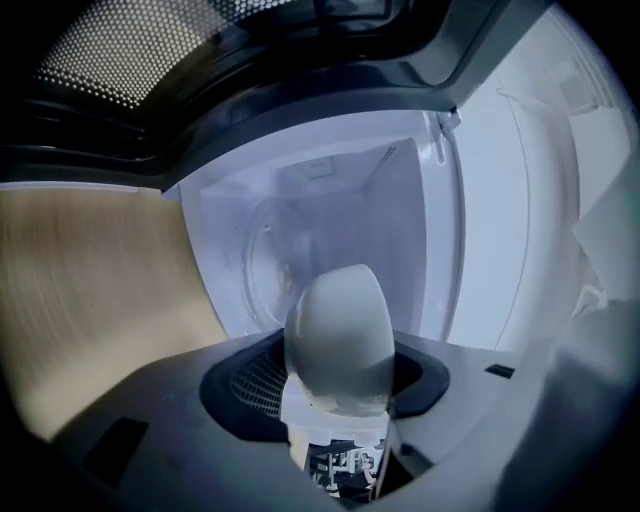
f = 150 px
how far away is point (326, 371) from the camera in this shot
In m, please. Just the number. 0.070
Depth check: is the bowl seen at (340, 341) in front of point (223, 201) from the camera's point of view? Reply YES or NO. YES
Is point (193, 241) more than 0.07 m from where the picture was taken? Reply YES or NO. YES
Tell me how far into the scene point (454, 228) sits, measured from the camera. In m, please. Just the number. 0.080
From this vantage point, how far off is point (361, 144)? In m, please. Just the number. 0.082
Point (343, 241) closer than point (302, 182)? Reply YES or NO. NO
